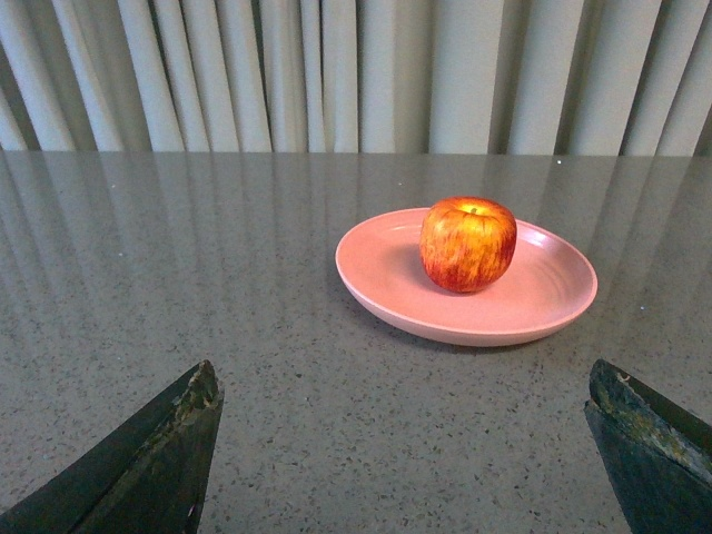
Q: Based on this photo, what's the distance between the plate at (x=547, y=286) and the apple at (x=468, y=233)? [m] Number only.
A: 0.091
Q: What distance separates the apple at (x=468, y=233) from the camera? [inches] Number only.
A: 11.8
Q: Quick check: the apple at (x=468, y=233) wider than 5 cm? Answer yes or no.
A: yes
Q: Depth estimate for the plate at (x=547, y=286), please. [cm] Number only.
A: 34.2
